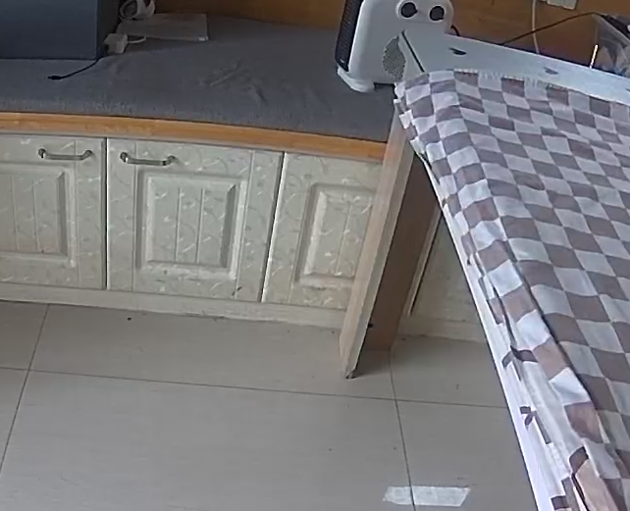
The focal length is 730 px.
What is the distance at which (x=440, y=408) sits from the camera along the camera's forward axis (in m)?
1.547

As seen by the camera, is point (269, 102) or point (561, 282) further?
point (269, 102)

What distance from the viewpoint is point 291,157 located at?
1424mm

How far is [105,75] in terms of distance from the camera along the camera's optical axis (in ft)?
4.650

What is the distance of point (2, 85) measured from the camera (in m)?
1.335

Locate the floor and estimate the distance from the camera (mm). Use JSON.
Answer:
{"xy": [49, 425], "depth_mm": 1326}

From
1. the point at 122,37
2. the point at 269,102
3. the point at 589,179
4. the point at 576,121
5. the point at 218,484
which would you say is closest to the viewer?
the point at 589,179

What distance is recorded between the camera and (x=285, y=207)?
1.494 m

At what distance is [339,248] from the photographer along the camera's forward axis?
1.561 meters

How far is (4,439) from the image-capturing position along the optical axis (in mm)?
1270

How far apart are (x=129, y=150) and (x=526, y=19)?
1.130 m

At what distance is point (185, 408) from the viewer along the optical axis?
1.421 metres

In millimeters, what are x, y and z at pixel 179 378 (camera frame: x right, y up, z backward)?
(-281, -253, -1488)

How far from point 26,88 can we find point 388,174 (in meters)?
0.712

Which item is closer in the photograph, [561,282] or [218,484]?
[561,282]

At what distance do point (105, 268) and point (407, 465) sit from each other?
0.762 metres

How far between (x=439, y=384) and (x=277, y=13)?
998 mm

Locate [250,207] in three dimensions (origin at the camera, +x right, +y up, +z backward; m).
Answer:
(-0.129, 0.098, -1.488)
